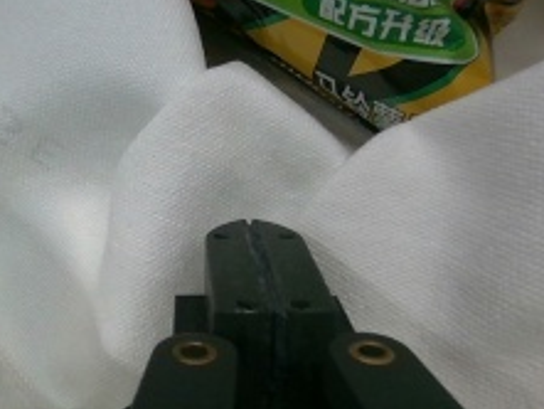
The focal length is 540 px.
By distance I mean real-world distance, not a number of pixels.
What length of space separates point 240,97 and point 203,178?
1.7cm

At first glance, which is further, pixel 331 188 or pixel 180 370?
pixel 331 188

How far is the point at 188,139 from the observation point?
0.10 m

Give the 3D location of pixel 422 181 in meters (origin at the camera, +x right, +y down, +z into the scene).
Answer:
(0.027, -0.004, 0.103)

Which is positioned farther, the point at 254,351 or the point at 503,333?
the point at 503,333

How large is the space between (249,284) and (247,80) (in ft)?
0.13

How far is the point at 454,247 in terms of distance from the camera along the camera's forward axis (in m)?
0.10

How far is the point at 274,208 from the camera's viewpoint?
113mm

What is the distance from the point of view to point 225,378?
63mm

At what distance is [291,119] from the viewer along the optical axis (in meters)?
0.10

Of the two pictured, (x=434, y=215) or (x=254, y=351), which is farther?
(x=434, y=215)

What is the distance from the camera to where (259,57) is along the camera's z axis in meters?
0.18

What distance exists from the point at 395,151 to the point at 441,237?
0.70 inches

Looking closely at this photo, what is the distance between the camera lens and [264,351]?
77 millimetres

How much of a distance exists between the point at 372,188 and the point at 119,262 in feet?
0.17

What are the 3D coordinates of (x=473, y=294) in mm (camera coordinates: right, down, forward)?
(36, 16, 101)

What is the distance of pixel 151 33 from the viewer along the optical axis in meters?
0.14

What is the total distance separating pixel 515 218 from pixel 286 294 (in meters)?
0.04

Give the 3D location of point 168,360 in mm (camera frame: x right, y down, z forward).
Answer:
(-13, 20, 66)

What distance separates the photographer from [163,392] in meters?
0.06

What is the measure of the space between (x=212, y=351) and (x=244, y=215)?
0.05 m
